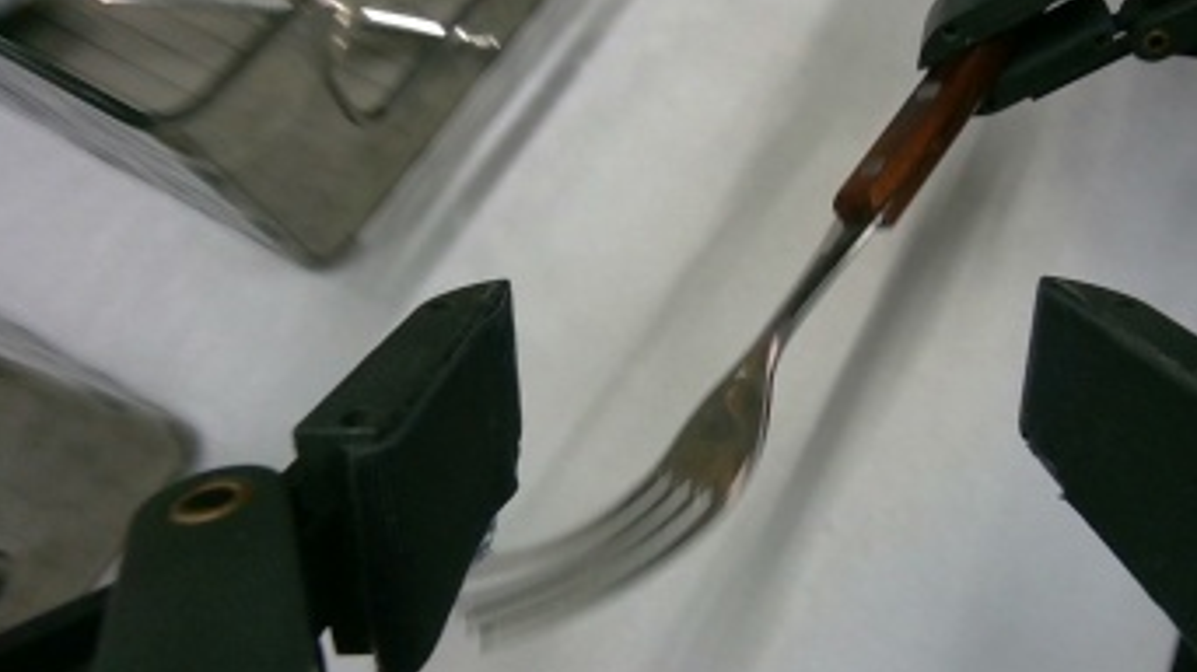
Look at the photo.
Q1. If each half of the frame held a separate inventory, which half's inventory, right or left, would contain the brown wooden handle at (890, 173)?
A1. Right

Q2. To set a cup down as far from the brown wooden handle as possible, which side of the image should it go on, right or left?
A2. Left

